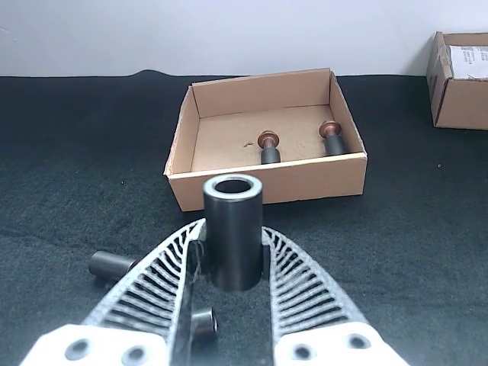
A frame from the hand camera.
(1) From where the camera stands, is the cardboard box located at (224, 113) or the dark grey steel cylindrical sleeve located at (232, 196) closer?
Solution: dark grey steel cylindrical sleeve
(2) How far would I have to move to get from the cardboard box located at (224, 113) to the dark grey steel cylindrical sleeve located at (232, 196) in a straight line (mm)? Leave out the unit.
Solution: 307
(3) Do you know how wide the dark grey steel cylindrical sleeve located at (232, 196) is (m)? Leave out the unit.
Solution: 0.019
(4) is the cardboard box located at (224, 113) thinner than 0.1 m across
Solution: no
